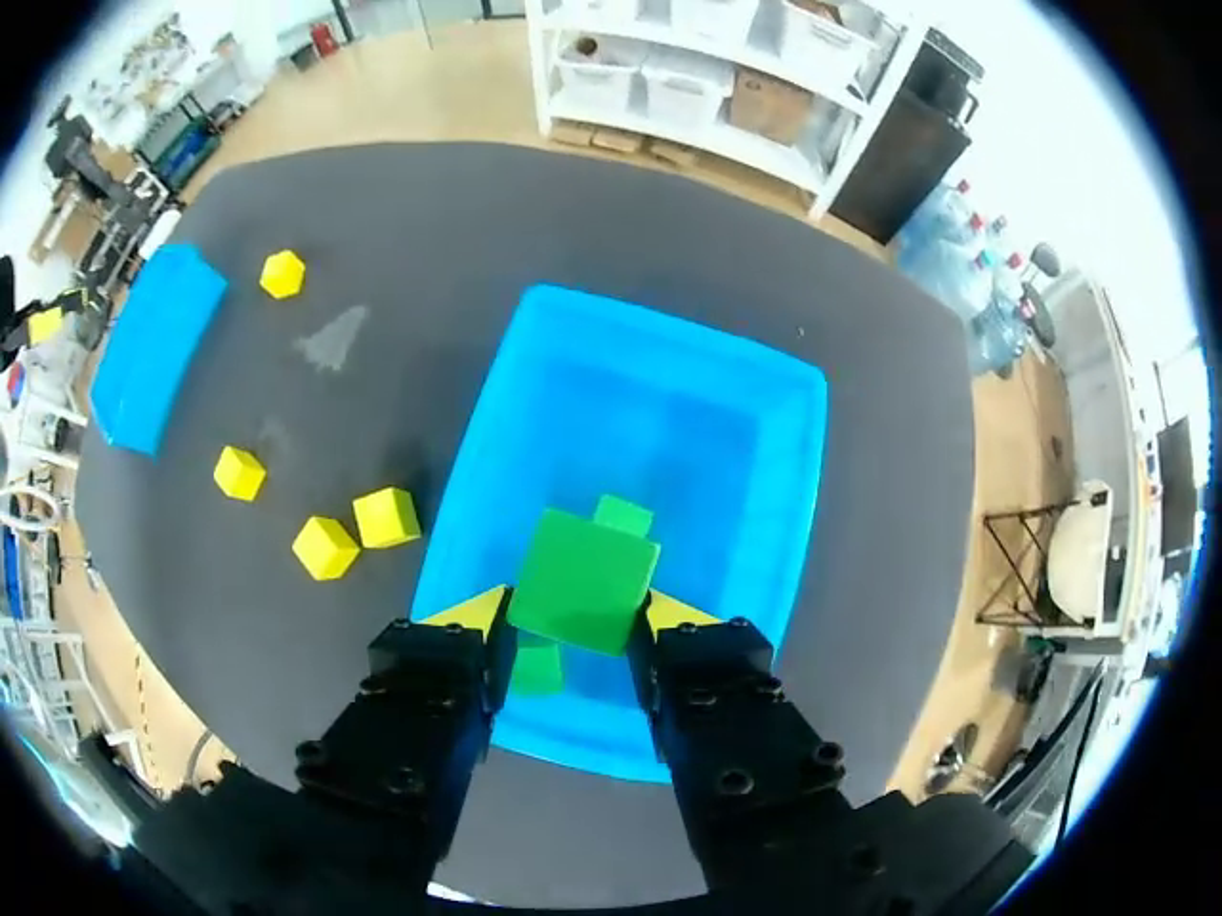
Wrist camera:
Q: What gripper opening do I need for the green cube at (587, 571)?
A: Something like 3.1 cm.
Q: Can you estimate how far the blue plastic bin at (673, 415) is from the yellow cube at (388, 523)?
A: Straight line: 18.6 cm.
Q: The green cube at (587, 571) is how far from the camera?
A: Approximately 9.8 cm.
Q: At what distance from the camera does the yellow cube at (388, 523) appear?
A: About 21.4 cm.
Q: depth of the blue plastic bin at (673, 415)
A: Around 25.0 cm.
